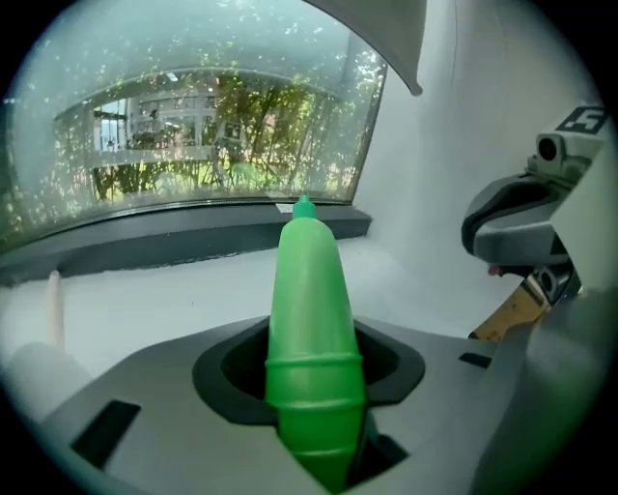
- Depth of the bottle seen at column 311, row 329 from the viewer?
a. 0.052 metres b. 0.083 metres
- b.
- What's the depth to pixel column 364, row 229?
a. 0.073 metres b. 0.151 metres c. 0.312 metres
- c.
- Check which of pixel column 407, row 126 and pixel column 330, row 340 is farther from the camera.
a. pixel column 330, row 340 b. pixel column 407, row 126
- b.
